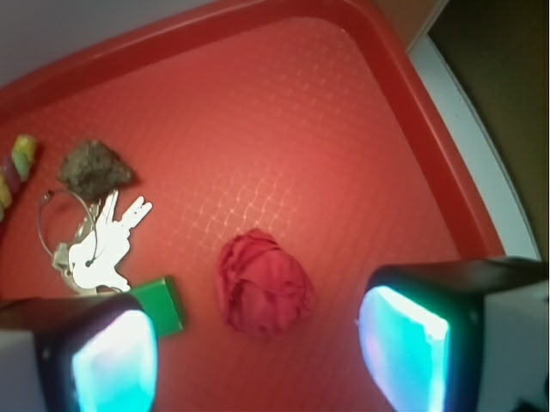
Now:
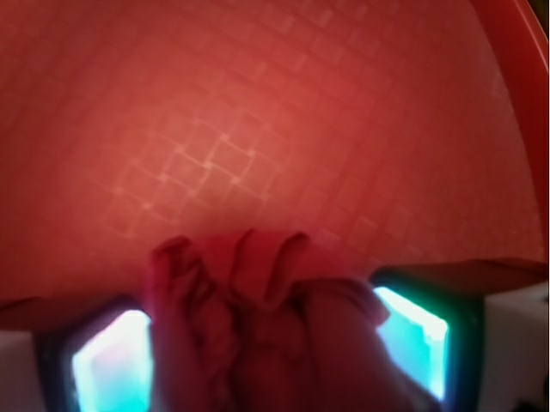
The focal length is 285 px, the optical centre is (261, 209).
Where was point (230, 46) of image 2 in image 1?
[263, 141]
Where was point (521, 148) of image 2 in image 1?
[421, 171]
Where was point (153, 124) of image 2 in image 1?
[232, 178]
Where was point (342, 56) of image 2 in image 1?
[314, 139]
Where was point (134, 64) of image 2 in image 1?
[222, 153]
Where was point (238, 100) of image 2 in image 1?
[268, 164]
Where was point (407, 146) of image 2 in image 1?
[350, 177]
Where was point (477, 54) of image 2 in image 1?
[389, 125]
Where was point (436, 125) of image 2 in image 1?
[365, 165]
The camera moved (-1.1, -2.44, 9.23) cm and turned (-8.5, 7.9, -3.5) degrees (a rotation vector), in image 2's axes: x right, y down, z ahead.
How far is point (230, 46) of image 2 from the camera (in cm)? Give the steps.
Match in image 1: (263, 141)
Lens distortion: small
With the camera's turn undone = (263, 141) rotated by (8.5, -7.9, 3.5) degrees = (228, 93)
Disparity in y = 93 - 46 = 47 px
Pixels from centre = 93 - 209 = -116 px
Depth = (focal length × move down - pixels from centre × move ahead) / disparity = (285 × (-2.44) - (-116) × 9.23) / 47 = (-695.4 - (-1070.68)) / 47 = 375.28 / 47 = 8.0 cm
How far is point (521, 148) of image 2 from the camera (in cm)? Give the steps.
Match in image 1: (421, 171)
Lens distortion: too large to triangulate
Depth by eye ≈ 8.8 cm
